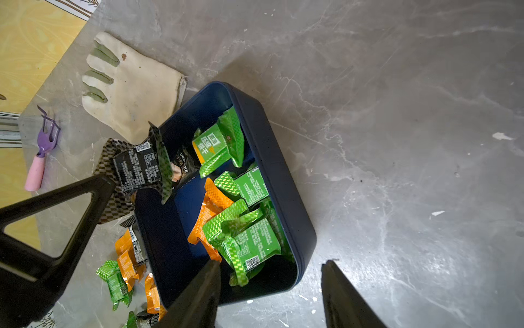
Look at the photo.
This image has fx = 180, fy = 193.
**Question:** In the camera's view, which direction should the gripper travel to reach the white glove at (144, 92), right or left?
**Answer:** Left

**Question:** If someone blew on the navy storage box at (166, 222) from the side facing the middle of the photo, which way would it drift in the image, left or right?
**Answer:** Left

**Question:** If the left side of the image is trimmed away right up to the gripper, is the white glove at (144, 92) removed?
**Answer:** Yes

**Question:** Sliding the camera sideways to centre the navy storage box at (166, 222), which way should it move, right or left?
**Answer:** Left

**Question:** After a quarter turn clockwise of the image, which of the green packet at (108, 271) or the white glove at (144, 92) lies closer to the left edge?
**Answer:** The green packet

